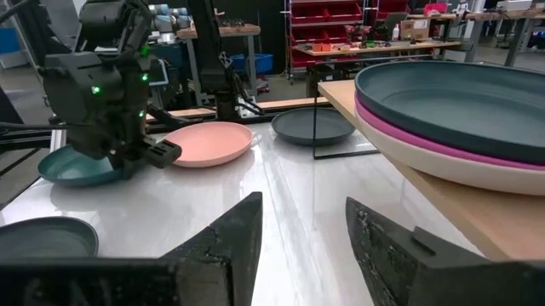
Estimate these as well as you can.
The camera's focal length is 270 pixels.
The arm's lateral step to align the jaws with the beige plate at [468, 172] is 4.0 in right.
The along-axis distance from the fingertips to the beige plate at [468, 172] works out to 1.8 in.
